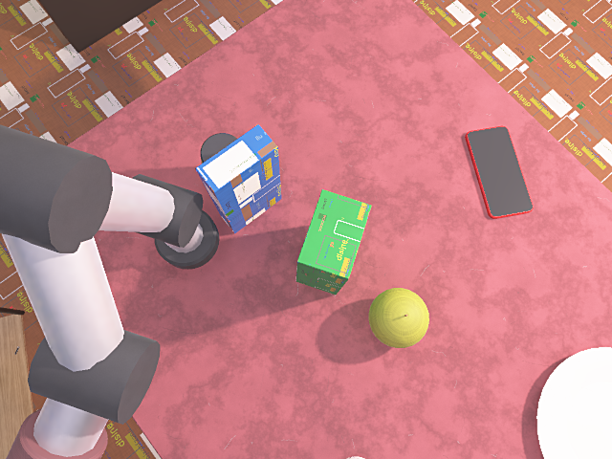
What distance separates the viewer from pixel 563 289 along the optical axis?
70.0cm

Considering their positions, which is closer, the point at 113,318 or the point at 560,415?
the point at 113,318

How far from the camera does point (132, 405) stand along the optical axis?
382 millimetres

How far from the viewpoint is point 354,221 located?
0.548 meters

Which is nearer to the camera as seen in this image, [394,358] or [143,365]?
[143,365]

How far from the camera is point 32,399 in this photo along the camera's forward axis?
1.291 meters

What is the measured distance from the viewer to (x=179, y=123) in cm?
75.2

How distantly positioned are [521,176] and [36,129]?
1.480 m

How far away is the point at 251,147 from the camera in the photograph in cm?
53.5

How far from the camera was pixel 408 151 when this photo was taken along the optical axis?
75.2cm

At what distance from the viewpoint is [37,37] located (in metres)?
1.590

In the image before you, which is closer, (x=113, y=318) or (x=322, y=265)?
(x=113, y=318)

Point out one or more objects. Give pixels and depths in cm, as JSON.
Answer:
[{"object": "box", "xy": [332, 242], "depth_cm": 54.1}, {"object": "phone", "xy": [498, 172], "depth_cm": 73.8}]

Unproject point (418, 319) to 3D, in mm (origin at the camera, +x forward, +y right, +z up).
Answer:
(608, 151, -121)

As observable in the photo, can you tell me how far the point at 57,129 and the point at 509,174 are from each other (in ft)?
4.617

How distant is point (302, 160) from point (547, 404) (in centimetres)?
51.1

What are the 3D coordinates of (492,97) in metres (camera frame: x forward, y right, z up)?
(0.783, 0.323, 0.229)

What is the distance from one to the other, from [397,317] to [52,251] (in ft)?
1.418
